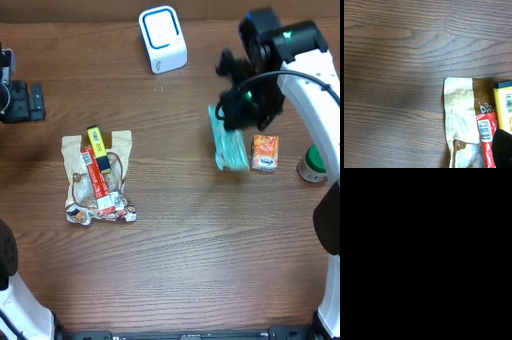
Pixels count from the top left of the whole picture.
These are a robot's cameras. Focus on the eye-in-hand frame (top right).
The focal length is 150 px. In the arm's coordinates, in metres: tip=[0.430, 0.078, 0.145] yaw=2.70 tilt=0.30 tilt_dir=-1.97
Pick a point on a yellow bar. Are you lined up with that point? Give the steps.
Yellow bar: at (506, 110)
Going straight down, the gripper lands at: (409, 90)
Gap right in the picture: about 0.133 m
Gap up in the picture: about -0.018 m
Picture right, in the arm's axes = (cos(yaw), sin(yaw)) = (cos(2.70), sin(2.70)) = (-0.904, 0.427)
Picture up, in the arm's axes = (-sin(yaw), cos(yaw)) = (-0.427, -0.904)
Move = gap right * picture right + gap up * picture up = 0.133 * (-0.904, 0.427) + (-0.018) * (-0.427, -0.904) = (-0.113, 0.073) m
Target = tip + move = (0.430, 0.078) + (-0.113, 0.073) = (0.317, 0.151) m
Distance to move = sqrt((-0.113)^2 + 0.073^2) = 0.135 m
Lined up (within 0.02 m)? 0.135 >= 0.02, so no
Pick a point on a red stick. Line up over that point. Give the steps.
Red stick: at (485, 135)
Going straight down, the gripper lands at: (409, 90)
Gap right in the picture: about 0.112 m
Gap up in the picture: about -0.060 m
Picture right, in the arm's axes = (cos(yaw), sin(yaw)) = (cos(2.70), sin(2.70)) = (-0.904, 0.427)
Picture up, in the arm's axes = (-sin(yaw), cos(yaw)) = (-0.427, -0.904)
Move = gap right * picture right + gap up * picture up = 0.112 * (-0.904, 0.427) + (-0.060) * (-0.427, -0.904) = (-0.076, 0.102) m
Target = tip + move = (0.430, 0.078) + (-0.076, 0.102) = (0.354, 0.180) m
Distance to move = sqrt((-0.076)^2 + 0.102^2) = 0.127 m
Lined up before moving (within 0.02 m)? 0.127 >= 0.02, so no
